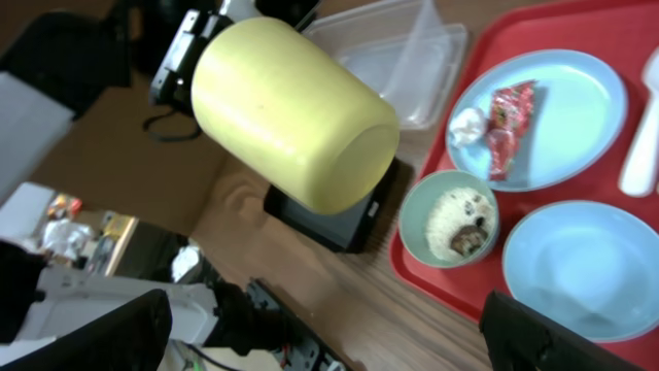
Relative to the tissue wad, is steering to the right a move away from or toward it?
Toward
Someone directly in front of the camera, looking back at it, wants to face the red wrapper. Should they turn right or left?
Left
